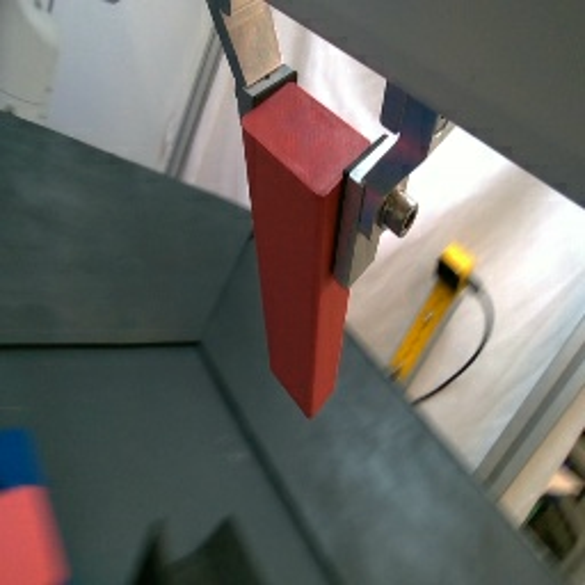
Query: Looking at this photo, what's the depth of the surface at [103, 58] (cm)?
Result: ~85.8 centimetres
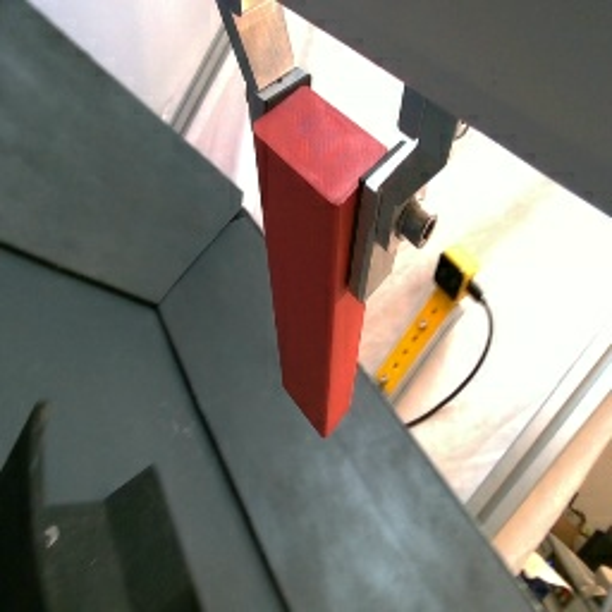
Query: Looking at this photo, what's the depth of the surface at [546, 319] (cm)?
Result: ~48.3 centimetres
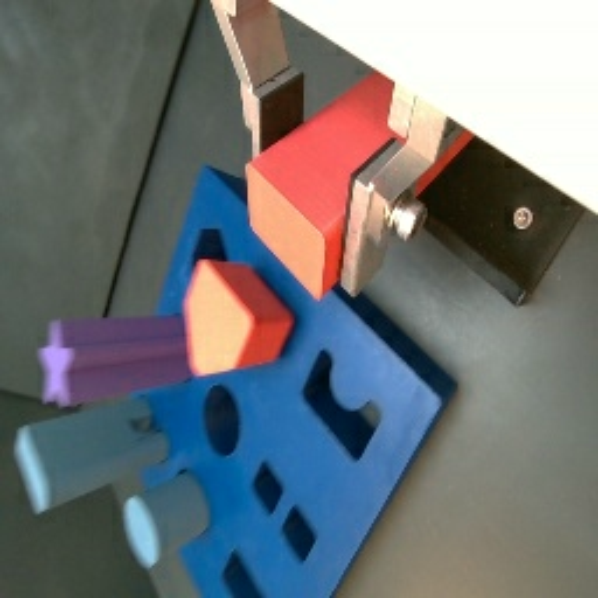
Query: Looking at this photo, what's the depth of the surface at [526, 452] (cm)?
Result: ~21.7 centimetres
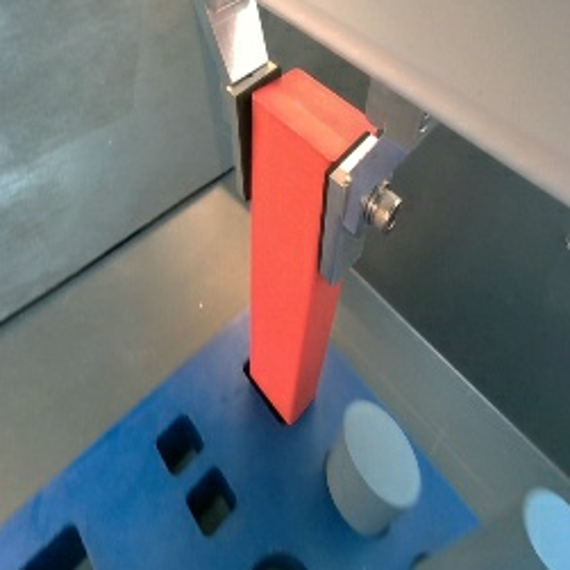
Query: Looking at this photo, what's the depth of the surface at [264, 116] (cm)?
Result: ~12.1 centimetres
